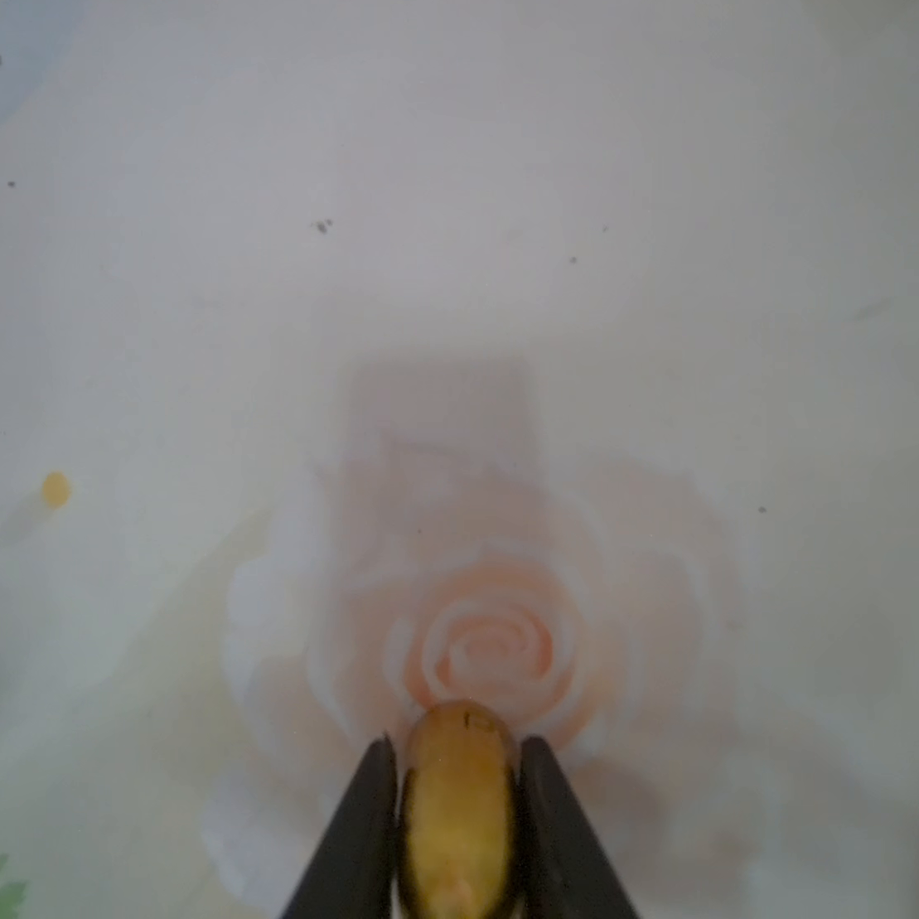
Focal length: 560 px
<question>Distance, please: fingertips to the rounded gold lipstick cap located at 459,795. I need it in cm. Return JSON.</question>
<answer>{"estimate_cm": 1.8}</answer>
